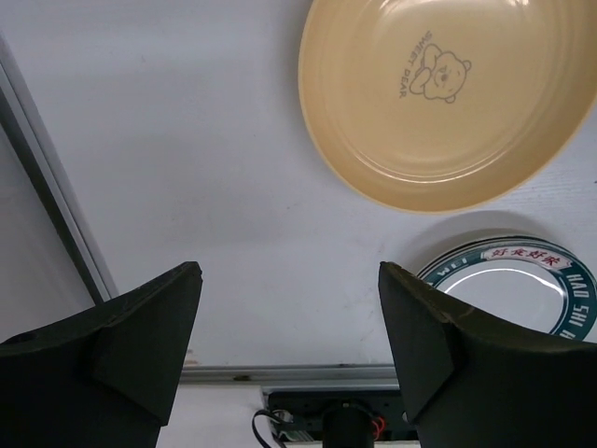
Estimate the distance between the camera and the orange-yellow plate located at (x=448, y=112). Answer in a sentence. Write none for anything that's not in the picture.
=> In this image, the depth of the orange-yellow plate located at (x=448, y=112) is roughly 0.275 metres.
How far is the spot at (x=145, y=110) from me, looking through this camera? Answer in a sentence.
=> The distance from the camera to the spot at (x=145, y=110) is 0.295 metres.
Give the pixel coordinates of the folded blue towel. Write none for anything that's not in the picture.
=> none
